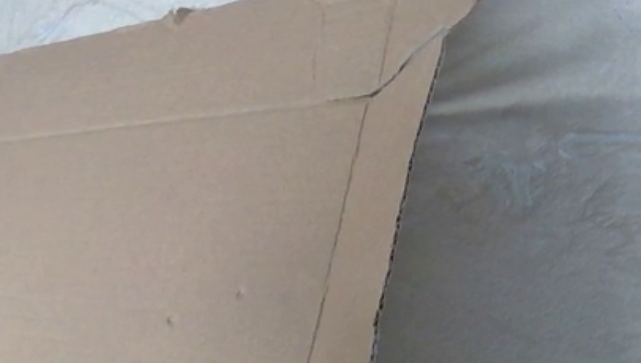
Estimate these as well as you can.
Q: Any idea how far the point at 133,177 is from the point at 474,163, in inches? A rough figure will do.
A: 5 inches
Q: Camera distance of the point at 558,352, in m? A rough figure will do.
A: 0.21 meters
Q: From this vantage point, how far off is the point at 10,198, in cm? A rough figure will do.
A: 29 centimeters
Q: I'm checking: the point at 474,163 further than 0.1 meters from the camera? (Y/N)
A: Y
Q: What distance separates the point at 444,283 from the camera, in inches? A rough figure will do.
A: 9 inches
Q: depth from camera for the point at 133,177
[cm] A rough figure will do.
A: 26 centimeters
